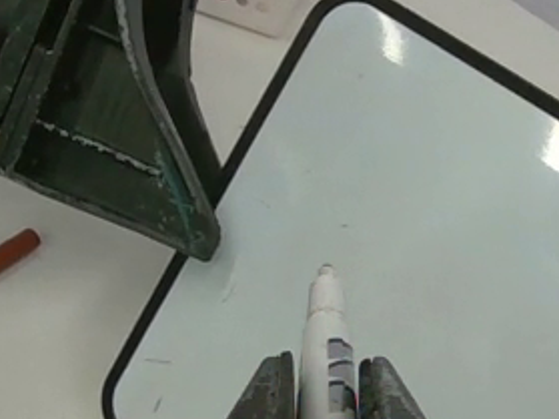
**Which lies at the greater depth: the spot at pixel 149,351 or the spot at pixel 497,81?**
spot at pixel 149,351

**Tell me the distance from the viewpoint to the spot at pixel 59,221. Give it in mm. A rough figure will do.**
472

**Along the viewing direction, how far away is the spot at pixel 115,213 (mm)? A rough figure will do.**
329

